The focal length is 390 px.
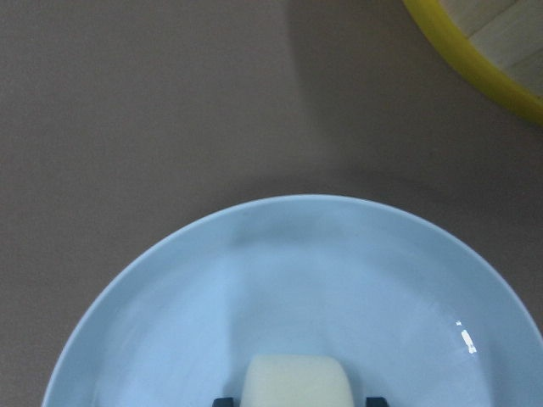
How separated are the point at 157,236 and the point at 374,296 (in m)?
0.09

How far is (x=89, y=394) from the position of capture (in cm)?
14.0

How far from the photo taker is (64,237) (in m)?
0.15

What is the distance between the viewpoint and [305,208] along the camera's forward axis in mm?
137

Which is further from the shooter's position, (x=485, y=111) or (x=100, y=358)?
(x=485, y=111)

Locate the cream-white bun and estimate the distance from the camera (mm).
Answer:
[297,382], 132 mm

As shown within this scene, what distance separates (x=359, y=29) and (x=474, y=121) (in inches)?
2.36

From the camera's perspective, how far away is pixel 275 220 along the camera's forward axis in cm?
14.0

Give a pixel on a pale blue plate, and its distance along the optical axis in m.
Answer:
(297,255), 0.150 m

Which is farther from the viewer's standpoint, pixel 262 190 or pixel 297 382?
pixel 262 190

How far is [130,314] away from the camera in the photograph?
141 millimetres

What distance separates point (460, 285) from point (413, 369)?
3.8cm

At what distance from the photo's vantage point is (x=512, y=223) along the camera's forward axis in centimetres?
16.1

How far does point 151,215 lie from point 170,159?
0.075 ft

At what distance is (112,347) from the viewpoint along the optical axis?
0.466ft

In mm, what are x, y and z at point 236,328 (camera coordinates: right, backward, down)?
(-13, -150, 47)

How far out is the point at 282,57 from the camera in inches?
6.16

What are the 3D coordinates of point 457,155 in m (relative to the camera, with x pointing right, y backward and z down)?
(0.075, -0.160, -0.020)
